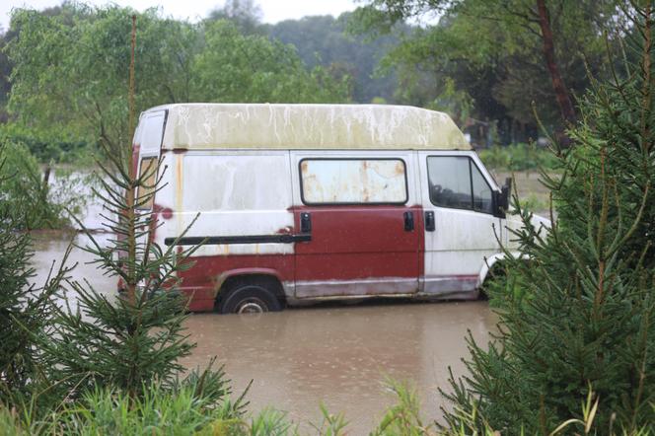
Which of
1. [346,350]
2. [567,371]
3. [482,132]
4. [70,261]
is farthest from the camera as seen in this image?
[482,132]

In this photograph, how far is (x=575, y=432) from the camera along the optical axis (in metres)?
4.13

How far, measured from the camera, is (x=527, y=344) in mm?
4168

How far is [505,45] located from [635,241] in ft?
55.2

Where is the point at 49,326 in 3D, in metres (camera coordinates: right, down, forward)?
(-1.55, 0.60, 5.60)

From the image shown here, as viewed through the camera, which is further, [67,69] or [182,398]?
[67,69]

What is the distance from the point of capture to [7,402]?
4883mm

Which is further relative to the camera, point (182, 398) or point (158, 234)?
point (158, 234)

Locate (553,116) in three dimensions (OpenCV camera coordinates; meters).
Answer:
(9.93, -4.43, 44.03)

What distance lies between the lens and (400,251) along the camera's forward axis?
38.3 ft

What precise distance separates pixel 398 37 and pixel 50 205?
843 cm

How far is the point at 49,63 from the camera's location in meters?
19.6

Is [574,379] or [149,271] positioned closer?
[574,379]

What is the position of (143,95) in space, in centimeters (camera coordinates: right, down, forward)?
(-361, -241, 1969)

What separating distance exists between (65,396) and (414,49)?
17.1m

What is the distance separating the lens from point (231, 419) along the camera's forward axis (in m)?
4.05

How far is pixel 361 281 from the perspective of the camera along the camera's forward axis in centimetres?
1162

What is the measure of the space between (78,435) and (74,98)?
15.9 m

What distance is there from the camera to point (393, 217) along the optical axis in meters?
11.6

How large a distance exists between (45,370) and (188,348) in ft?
2.37

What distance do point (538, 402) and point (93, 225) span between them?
18.4 meters

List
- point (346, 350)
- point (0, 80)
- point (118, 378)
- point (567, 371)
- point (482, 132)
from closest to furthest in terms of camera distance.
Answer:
point (567, 371), point (118, 378), point (346, 350), point (0, 80), point (482, 132)

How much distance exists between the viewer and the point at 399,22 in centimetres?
2116
